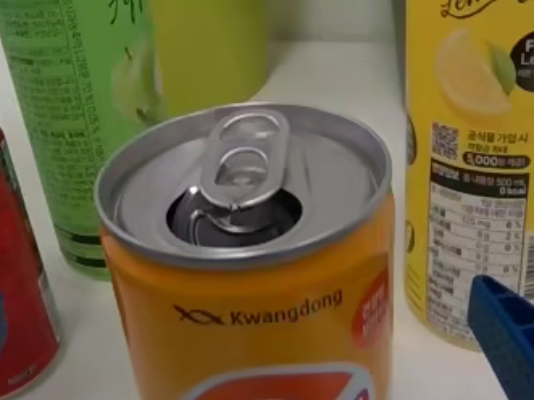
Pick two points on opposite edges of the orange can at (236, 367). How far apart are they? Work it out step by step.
Real size ≈ 4.7 cm
Edge pixels: (133, 367), (391, 367)
Size in the image = 391 - 133 = 258 px
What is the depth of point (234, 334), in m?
0.095
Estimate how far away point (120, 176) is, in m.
0.117
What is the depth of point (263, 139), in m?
0.119
